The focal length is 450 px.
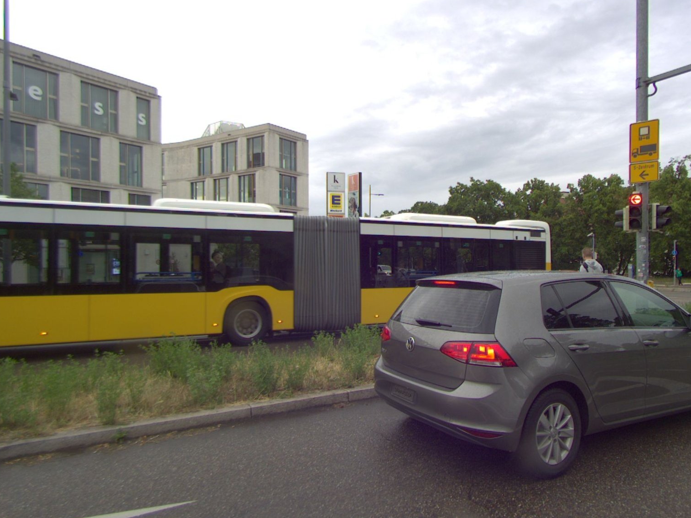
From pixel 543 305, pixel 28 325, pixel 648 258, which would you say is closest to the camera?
pixel 543 305

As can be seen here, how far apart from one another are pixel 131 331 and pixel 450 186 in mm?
60807

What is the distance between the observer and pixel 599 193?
5395 centimetres

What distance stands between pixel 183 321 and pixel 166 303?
482 millimetres

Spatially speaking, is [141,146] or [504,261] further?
[141,146]

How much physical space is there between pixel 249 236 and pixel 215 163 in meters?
44.9

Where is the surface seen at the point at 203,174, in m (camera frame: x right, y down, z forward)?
(-17.17, -9.85, 55.45)

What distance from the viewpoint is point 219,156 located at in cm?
5394

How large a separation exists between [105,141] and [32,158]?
5.21 metres

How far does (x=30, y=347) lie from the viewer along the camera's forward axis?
9.57 metres

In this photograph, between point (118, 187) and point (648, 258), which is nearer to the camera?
point (118, 187)

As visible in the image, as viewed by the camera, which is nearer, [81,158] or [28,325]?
[28,325]

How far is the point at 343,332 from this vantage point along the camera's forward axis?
25.8ft

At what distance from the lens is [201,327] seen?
948 cm

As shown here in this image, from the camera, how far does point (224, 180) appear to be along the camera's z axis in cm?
5376

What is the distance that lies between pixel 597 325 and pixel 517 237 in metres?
10.5

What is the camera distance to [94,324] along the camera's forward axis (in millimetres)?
8832

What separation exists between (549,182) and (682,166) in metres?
15.5

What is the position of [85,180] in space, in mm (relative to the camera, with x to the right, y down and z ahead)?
(-19974, -5799, 35732)

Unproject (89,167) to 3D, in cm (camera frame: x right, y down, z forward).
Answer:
(-1984, -683, 3608)

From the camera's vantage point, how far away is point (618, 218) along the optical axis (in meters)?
10.5

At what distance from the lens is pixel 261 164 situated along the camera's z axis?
49954 millimetres

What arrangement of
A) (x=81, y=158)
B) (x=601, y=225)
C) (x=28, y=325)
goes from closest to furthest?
1. (x=28, y=325)
2. (x=81, y=158)
3. (x=601, y=225)
